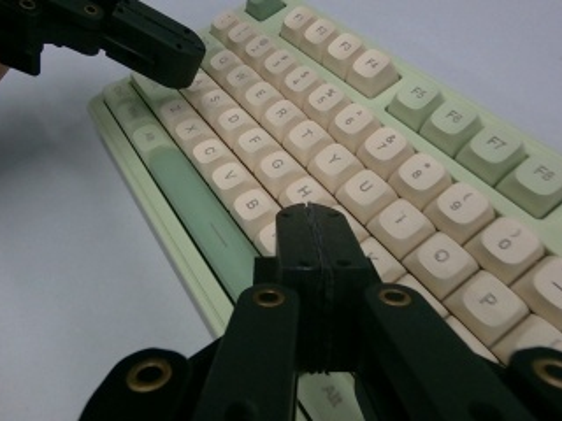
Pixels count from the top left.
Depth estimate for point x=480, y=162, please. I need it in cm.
14.3 cm
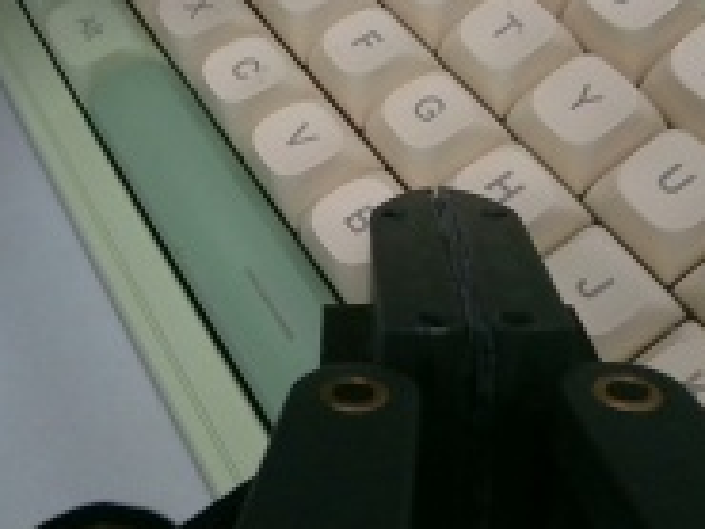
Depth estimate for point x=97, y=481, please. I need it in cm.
14.4 cm
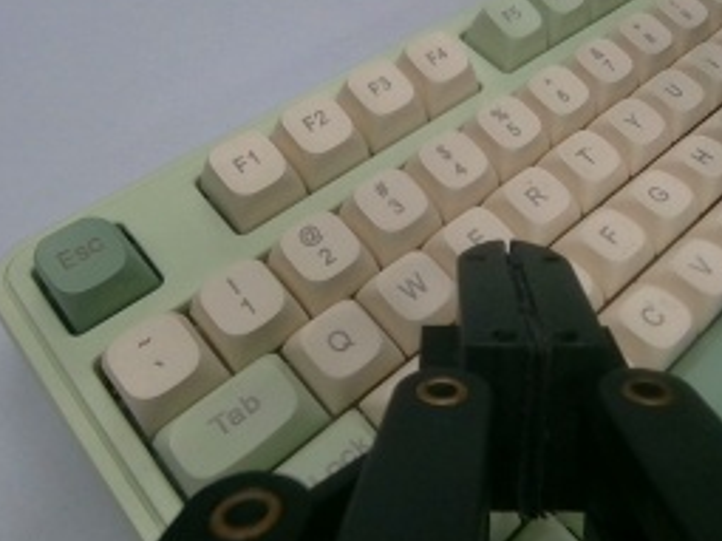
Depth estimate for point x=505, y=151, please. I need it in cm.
14.5 cm
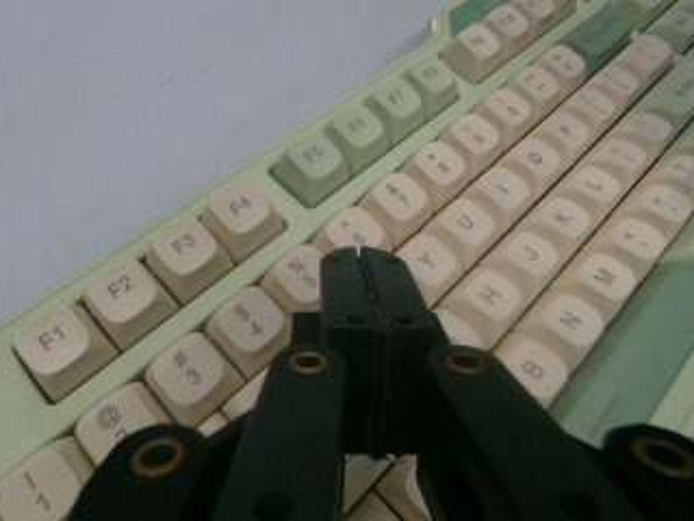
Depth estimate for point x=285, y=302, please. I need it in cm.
12.1 cm
